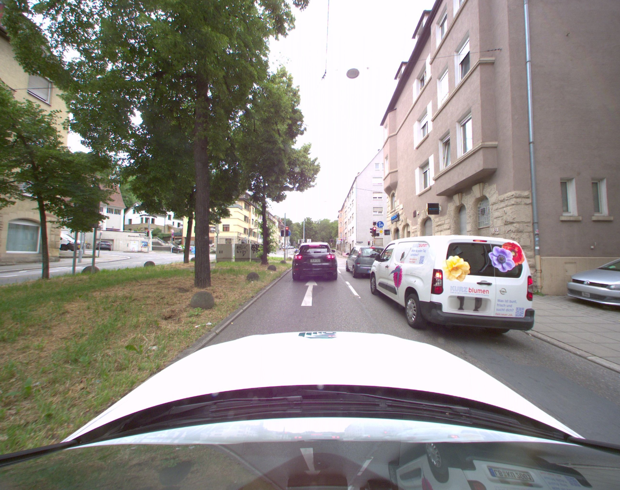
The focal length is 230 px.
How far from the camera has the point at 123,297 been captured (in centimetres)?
534

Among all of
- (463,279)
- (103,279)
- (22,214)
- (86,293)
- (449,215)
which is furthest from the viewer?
(22,214)

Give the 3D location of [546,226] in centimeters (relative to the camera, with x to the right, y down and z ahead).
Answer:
(773, -55, 774)

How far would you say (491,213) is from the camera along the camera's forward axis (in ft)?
29.1

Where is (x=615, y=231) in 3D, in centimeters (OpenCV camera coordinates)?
(995, -39, 767)

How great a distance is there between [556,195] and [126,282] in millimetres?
13992

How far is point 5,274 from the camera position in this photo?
454 inches

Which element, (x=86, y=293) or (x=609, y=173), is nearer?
(x=86, y=293)

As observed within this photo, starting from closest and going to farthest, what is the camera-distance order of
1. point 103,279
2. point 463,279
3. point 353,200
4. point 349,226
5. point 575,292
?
1. point 463,279
2. point 575,292
3. point 103,279
4. point 353,200
5. point 349,226

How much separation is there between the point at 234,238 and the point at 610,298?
50.3 meters

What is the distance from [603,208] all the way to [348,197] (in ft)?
156

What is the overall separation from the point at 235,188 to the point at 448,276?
304 inches

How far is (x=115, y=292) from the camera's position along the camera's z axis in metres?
5.91

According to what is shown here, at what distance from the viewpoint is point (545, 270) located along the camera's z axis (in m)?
7.52

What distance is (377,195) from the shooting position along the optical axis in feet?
135

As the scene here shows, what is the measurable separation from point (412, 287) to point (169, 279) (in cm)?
749

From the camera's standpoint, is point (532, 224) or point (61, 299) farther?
point (532, 224)

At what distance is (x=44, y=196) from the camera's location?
7.05m

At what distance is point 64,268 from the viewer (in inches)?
561

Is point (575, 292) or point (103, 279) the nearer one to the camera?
point (575, 292)

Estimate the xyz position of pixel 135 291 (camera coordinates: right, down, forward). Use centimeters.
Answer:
(-464, 122, 602)

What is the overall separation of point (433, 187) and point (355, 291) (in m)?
9.42

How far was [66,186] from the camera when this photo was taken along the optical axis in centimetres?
680
